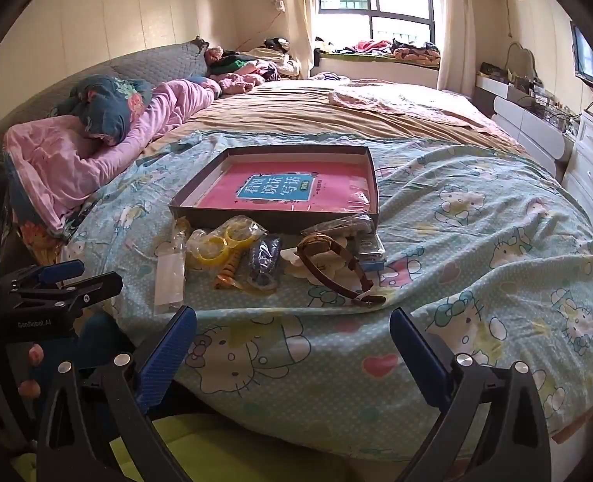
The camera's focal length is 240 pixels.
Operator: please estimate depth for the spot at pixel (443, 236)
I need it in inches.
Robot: 11.0 inches
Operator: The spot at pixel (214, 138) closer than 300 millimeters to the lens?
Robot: No
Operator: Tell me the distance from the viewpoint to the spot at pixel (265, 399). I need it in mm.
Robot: 187 millimeters
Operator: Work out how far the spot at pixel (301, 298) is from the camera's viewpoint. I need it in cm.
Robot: 23.9 centimeters
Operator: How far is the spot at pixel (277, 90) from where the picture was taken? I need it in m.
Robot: 1.275 meters
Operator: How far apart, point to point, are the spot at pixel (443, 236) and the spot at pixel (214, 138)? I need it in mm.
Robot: 674 millimeters
